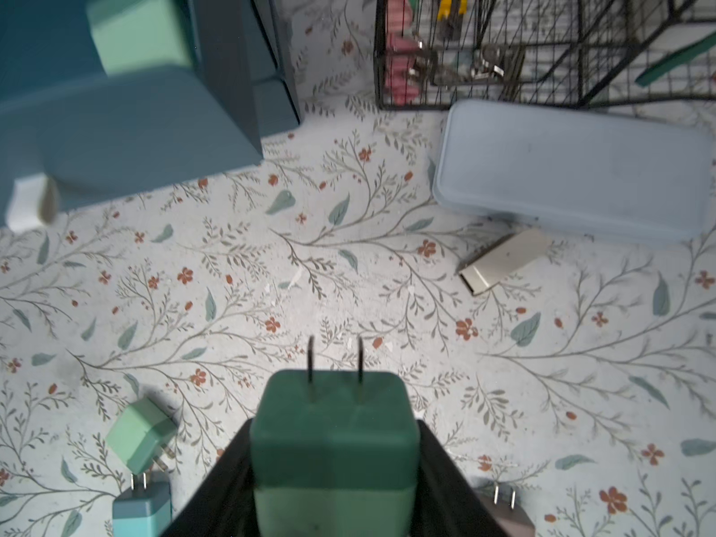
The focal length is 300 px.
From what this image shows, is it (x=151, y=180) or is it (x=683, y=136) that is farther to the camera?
(x=683, y=136)

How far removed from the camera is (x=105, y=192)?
0.146 meters

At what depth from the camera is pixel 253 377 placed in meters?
0.286

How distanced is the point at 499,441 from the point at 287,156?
0.316 m

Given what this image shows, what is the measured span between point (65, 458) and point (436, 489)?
40.6 centimetres

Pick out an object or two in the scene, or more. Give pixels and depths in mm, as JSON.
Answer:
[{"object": "pale blue case", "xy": [573, 168], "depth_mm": 258}, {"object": "open drawer", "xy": [83, 139], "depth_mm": 106}]

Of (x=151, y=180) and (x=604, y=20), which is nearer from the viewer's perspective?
(x=151, y=180)

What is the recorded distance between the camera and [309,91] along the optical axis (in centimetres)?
31.3

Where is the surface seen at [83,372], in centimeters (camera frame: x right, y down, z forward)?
(-28.8, 10.2, 29.8)

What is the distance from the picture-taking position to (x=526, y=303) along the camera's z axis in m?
0.276

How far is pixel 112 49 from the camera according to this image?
0.390 ft

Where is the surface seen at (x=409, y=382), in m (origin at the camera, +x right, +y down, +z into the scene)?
(0.045, 0.096, 0.276)

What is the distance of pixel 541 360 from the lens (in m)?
0.270

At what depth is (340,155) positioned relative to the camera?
0.303 meters

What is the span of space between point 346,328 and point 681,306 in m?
0.283

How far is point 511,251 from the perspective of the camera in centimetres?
24.5

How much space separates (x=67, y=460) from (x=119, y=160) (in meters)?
0.339
